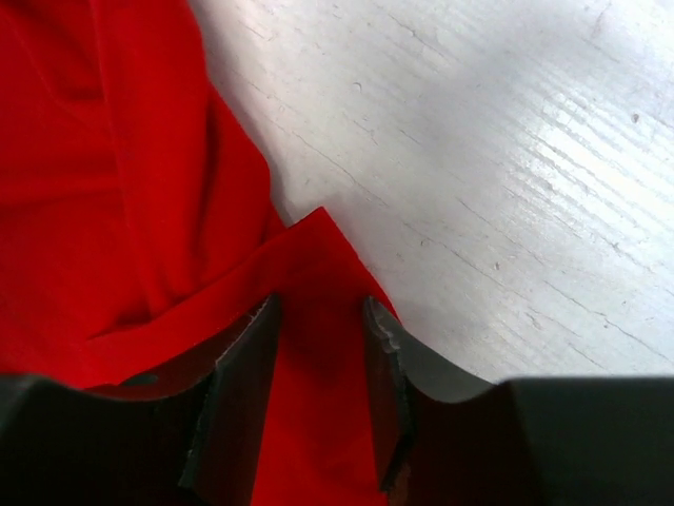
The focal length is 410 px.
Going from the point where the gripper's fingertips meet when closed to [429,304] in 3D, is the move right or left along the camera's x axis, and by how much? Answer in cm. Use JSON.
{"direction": "right", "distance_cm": 3.8}

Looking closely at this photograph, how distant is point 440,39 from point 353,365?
11.4 centimetres

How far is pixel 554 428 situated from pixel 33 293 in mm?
238

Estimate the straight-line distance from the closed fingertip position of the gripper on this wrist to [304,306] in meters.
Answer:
0.008

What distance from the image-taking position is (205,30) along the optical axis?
13.6 cm

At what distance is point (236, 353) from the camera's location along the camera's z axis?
9.2 cm

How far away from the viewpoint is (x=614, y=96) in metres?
0.11

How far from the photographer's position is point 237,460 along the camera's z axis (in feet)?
0.29

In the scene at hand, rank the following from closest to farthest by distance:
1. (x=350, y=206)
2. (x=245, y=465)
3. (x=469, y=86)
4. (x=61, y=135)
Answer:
(x=245, y=465) < (x=469, y=86) < (x=350, y=206) < (x=61, y=135)

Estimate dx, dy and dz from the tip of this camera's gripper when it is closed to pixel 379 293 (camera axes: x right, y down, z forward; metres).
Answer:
(0.021, -0.004, -0.002)

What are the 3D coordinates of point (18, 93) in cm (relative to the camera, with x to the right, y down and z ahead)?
(-12.7, -6.6, 16.3)

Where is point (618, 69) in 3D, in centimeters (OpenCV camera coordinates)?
(7.3, -5.0, 10.6)

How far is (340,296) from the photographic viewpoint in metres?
0.15

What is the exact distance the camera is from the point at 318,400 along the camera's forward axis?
16.5 cm

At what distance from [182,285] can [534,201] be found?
123mm

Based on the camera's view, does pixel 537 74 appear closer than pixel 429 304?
Yes

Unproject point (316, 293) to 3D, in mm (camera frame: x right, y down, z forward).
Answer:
(-8, 13, 152)

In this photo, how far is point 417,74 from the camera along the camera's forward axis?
0.12m

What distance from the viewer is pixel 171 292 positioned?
0.15m

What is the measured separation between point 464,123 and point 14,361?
0.25 m

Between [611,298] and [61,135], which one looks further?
[61,135]

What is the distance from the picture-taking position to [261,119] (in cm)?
14.0

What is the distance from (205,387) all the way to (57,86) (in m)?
0.14

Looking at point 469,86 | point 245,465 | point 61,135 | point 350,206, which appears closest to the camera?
point 245,465

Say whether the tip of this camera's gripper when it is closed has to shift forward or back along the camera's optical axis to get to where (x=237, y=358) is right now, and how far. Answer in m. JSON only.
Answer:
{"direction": "back", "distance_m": 0.060}

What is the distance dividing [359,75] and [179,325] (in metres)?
0.11

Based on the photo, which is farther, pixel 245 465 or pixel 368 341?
pixel 368 341
